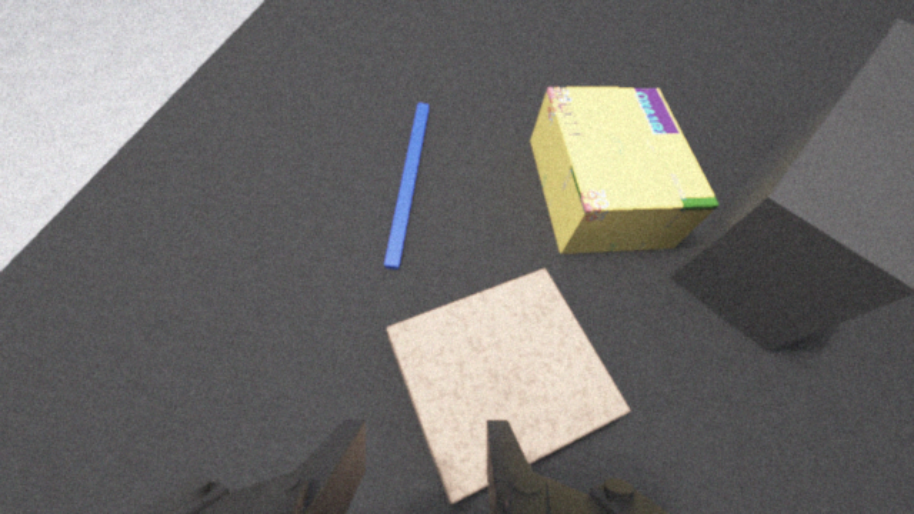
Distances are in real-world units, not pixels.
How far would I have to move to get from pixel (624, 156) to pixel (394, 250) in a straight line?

Around 14.8 cm

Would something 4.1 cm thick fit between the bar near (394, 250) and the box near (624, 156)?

Yep

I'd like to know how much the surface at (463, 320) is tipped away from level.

Around 0°

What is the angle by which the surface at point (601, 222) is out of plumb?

Around 0°

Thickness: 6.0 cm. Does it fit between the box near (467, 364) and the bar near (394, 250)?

Nope

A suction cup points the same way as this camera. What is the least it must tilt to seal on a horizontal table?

Around 30°

